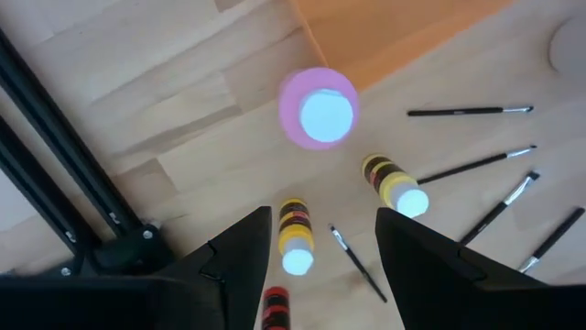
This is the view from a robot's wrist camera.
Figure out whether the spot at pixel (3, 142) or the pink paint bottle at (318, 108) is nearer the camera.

The pink paint bottle at (318, 108)

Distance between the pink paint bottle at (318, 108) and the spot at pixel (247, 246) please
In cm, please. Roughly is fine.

Approx. 10 cm

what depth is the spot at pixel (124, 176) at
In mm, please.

Approx. 324 mm

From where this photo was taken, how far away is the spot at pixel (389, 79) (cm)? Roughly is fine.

Approx. 31 cm

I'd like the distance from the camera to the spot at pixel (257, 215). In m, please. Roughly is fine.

Approx. 0.10 m

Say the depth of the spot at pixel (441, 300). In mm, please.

Approx. 66 mm

